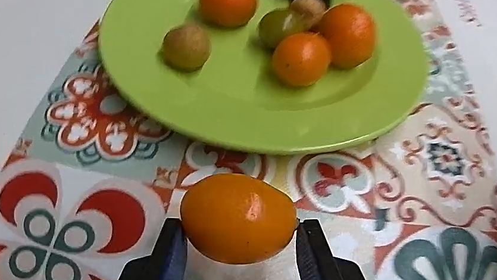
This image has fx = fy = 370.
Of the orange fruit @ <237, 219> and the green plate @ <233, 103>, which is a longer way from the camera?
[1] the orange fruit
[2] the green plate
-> 2
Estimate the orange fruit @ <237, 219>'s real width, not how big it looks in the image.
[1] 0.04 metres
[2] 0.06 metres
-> 1
